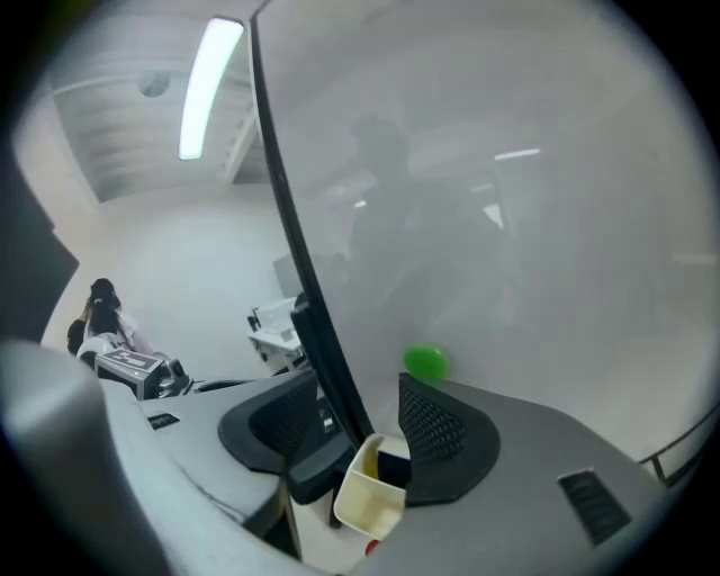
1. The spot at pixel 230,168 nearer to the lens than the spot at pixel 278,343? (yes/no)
no
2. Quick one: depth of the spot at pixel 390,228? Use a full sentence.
The depth of the spot at pixel 390,228 is 11 centimeters.
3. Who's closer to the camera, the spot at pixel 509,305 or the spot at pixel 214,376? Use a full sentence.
Checking the spot at pixel 509,305 against the spot at pixel 214,376, the one with less depth is the spot at pixel 509,305.
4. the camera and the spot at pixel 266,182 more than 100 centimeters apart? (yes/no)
yes
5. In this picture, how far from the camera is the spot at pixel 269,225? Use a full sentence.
The spot at pixel 269,225 sits 226 centimeters from the camera.
